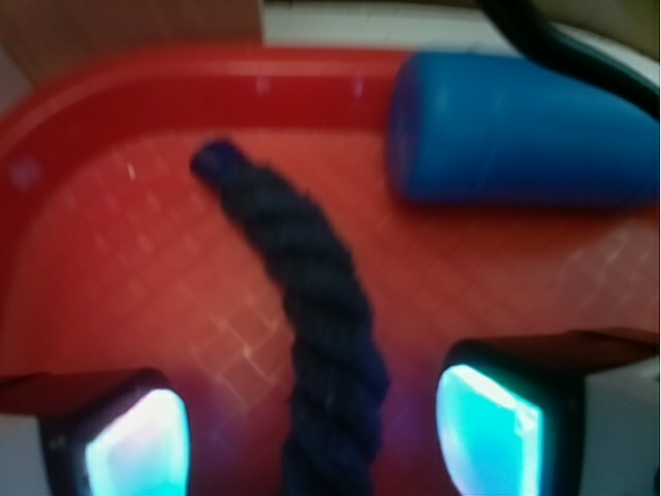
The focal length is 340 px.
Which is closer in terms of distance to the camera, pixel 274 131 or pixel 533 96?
pixel 533 96

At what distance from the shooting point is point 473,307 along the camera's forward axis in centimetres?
8.1

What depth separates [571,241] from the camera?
88 mm

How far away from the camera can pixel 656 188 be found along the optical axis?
7.3cm

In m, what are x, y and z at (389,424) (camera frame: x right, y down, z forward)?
(0.017, 0.038, 0.074)

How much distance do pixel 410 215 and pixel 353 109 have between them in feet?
0.105

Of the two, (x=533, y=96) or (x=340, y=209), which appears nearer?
(x=533, y=96)

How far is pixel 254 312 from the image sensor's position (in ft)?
0.267

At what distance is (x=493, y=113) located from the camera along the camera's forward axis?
0.216 ft

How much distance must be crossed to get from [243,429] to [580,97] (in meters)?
0.102

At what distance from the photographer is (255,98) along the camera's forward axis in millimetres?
88

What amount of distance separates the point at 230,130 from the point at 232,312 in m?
0.050

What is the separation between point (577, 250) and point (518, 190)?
0.104 feet

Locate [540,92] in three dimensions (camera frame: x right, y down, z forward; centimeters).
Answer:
(4.7, -3.3, 6.6)

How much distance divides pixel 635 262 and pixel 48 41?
174 mm

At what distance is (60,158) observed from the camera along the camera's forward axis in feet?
0.279

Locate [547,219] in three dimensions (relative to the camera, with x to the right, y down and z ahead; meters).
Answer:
(0.064, -0.009, 0.090)

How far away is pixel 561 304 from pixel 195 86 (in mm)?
109

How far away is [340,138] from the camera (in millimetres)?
94

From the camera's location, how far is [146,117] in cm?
8.9

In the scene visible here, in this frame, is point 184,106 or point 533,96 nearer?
point 533,96
